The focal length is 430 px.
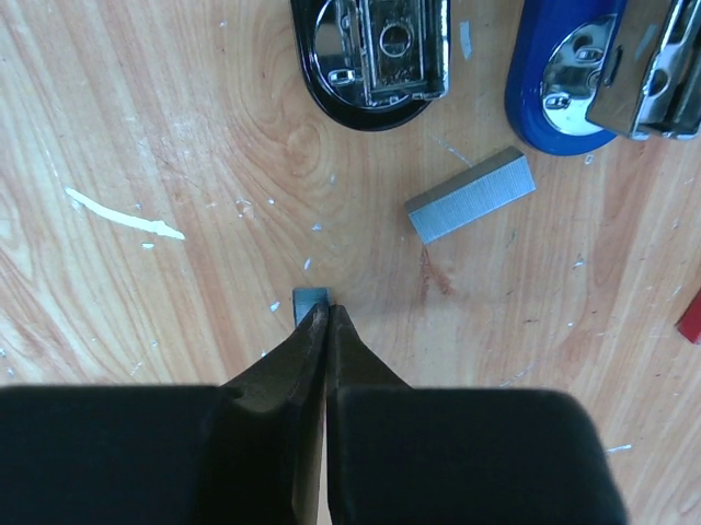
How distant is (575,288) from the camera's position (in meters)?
0.156

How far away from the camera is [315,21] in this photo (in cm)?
9.5

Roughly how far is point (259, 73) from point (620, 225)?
0.411ft

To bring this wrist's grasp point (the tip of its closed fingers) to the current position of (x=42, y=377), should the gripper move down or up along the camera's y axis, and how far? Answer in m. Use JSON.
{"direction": "down", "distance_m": 0.025}

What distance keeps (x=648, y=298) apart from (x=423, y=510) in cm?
17.4

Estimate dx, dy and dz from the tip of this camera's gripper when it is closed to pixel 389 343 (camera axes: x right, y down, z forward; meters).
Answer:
(0.023, 0.013, 0.016)

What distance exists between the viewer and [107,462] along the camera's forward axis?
0.099 ft

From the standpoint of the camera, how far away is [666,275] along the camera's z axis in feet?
0.513

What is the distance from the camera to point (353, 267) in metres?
0.143

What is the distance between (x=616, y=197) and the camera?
136 millimetres

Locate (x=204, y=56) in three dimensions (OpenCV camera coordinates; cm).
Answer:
(-3.5, -5.0, 10.5)

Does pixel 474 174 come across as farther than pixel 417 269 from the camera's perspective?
No

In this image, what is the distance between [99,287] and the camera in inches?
5.49

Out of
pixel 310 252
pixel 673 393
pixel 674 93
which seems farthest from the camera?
pixel 673 393

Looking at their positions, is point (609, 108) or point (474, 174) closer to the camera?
point (609, 108)

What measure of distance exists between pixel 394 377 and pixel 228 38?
89mm

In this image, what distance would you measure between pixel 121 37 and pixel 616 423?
0.831ft

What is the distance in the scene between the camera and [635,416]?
20.5cm

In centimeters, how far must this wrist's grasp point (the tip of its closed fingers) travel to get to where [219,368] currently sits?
5.1

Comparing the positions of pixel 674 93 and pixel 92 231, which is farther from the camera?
pixel 92 231

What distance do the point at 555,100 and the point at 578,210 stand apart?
0.045 m

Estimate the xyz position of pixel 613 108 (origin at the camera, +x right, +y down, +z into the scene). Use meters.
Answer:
(0.058, -0.033, 0.092)

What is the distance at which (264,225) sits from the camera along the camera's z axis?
13.2 cm

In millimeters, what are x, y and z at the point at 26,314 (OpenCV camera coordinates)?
(-109, 19, 143)

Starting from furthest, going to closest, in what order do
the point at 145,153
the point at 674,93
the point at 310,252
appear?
the point at 310,252 → the point at 145,153 → the point at 674,93

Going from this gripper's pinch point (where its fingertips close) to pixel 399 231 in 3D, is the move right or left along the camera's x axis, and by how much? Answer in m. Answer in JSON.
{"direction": "right", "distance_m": 0.023}

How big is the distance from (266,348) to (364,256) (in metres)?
0.053
